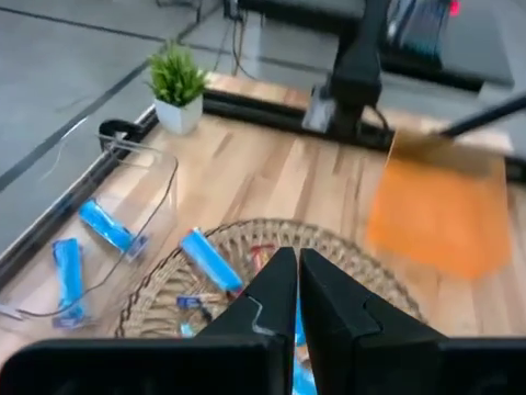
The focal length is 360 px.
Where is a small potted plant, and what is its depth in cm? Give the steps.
Pixel: (178, 83)
Endpoints: (150, 87), (202, 91)
Span in the image = sqrt((202 - 150)**2 + (91 - 87)**2) = 52 px
Actual span ~ 9.4 cm
Depth = focal length * actual span / span in the image = 360 * 9.4 / 52 = 65.1 cm
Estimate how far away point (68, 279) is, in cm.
42.5
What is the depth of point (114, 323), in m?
0.415
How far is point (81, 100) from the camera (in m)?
2.324
